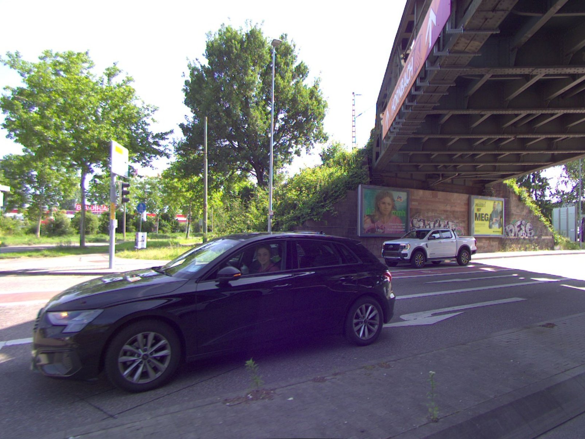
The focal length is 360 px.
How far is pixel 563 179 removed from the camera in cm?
4801

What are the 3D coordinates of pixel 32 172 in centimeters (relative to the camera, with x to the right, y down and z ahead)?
(-2952, -508, 4216)

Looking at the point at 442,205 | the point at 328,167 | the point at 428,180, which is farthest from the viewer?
the point at 428,180

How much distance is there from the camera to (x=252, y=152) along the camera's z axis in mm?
28324

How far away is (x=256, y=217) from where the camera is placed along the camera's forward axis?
19.8 metres

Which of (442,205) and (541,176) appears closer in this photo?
(442,205)

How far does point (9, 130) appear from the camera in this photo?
24.4m

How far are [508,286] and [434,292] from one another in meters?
2.61

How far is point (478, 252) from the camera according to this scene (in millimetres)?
23396

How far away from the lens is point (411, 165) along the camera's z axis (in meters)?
22.5

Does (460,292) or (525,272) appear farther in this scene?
(525,272)

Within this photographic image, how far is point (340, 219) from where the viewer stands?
19.9 meters

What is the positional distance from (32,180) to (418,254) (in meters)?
46.5

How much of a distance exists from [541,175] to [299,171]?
37680 mm

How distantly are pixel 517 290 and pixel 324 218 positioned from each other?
1108 centimetres

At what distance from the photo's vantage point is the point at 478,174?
972 inches

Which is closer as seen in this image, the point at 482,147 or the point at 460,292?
the point at 460,292

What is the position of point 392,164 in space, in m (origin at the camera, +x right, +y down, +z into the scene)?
(6.36, -3.37, 22.64)

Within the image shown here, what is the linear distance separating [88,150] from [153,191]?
49.4 m

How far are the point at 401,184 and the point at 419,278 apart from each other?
14575mm

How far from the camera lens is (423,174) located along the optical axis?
81.8ft

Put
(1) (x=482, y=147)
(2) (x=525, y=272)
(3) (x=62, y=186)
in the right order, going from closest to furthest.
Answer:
(2) (x=525, y=272) < (1) (x=482, y=147) < (3) (x=62, y=186)

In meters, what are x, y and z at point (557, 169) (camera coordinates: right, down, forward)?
(36.75, -6.66, 48.59)
